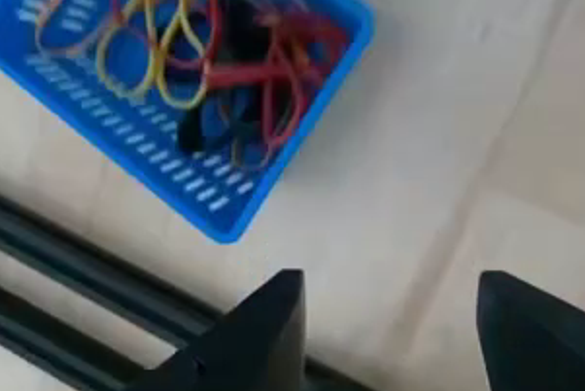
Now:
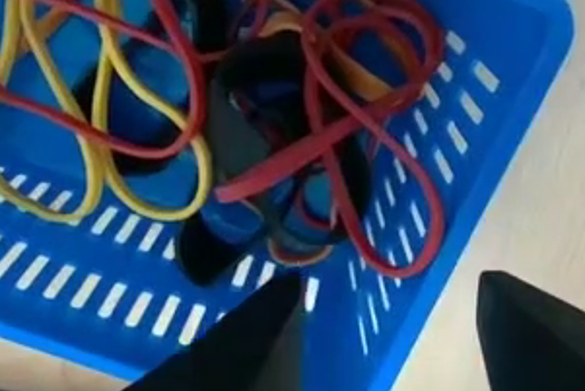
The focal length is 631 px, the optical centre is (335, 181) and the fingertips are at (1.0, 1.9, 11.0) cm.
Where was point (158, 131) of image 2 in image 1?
[189, 56]
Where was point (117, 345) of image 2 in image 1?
[143, 164]
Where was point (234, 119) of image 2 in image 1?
[227, 55]
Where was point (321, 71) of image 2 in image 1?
[278, 44]
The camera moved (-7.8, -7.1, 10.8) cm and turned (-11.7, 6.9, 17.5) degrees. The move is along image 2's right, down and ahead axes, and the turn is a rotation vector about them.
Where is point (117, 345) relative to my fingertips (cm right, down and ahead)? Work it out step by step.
Same point in image 1: (143, 164)
Lens distortion: small
Without the rotation = (143, 164) rotated by (11.7, -6.9, -17.5) degrees = (37, 106)
Parallax in y = 106 - 345 = -239 px
Pixels from centre = 106 - 181 = -75 px
Depth = (focal length * move down - pixels from centre * move ahead) / parallax = (631 * (-7.1) - (-75) * 10.8) / (-239) = (-4480.1 - (-810)) / (-239) = -3670.1 / (-239) = 15.4 cm
Right of the camera = (x - centre x) * depth / focal length = (117 - 335) * 15.4 / 631 = -5.3 cm
Down from the camera = (y - centre y) * depth / focal length = (345 - 181) * 15.4 / 631 = 4.0 cm
From the fingertips = (right, down, depth) - fingertips = (-5.3, 4.0, 15.4) - (1.0, 1.9, 11.0) = (-6.3, 2.1, 4.4) cm
Between the fingers? no
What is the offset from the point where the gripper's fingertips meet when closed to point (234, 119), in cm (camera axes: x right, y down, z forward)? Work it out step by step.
Same point in image 1: (227, 55)
Lens distortion: small
Without the rotation = (227, 55) rotated by (11.7, -6.9, -17.5) degrees = (81, -36)
Parallax in y = -36 - 119 = -155 px
Pixels from centre = -36 - 181 = -217 px
Depth = (focal length * move down - pixels from centre * move ahead) / parallax = (631 * (-7.1) - (-217) * 10.8) / (-155) = (-4480.1 - (-2343.6)) / (-155) = -2136.5 / (-155) = 13.8 cm
Right of the camera = (x - centre x) * depth / focal length = (234 - 335) * 13.8 / 631 = -2.2 cm
Down from the camera = (y - centre y) * depth / focal length = (119 - 181) * 13.8 / 631 = -1.4 cm
From the fingertips = (right, down, depth) - fingertips = (-2.2, -1.4, 13.8) - (1.0, 1.9, 11.0) = (-3.2, -3.3, 2.8) cm
Between the fingers? no
